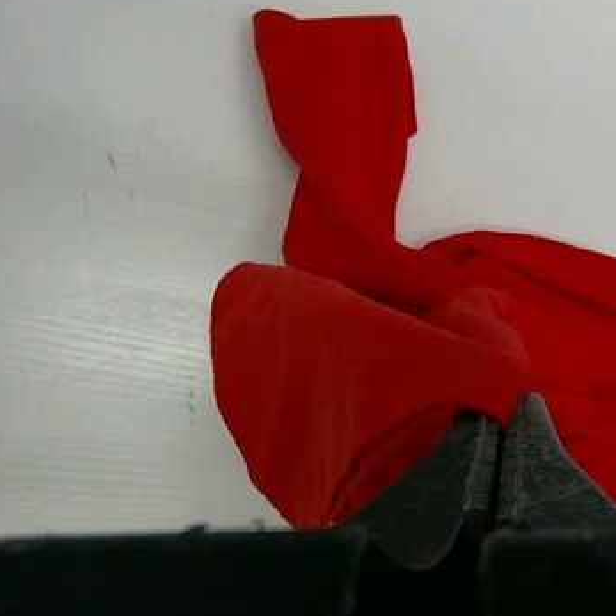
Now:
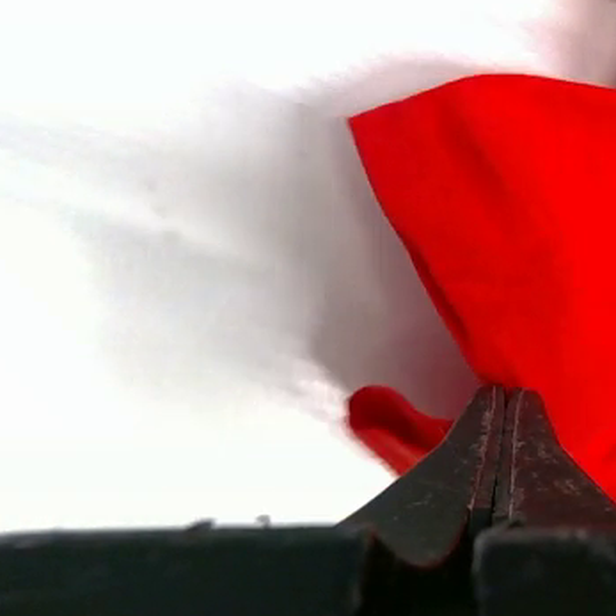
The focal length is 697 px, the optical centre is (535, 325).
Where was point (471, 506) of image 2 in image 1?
on the gripper
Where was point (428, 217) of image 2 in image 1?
hidden
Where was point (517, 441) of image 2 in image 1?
on the gripper
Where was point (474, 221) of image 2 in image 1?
hidden
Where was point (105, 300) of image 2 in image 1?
hidden
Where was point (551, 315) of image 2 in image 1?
hidden
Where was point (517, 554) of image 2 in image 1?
on the gripper
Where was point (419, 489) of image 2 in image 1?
on the gripper
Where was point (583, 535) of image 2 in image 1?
on the gripper
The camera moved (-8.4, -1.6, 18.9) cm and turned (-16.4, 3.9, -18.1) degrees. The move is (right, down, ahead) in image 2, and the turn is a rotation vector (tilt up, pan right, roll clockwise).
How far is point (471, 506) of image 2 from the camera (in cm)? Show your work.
In image 1: it moves with the camera, so can't triangulate
Estimated depth ≈ 8.4 cm
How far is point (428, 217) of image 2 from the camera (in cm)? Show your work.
In image 1: hidden, so can't triangulate
Estimated depth ≈ 18.9 cm
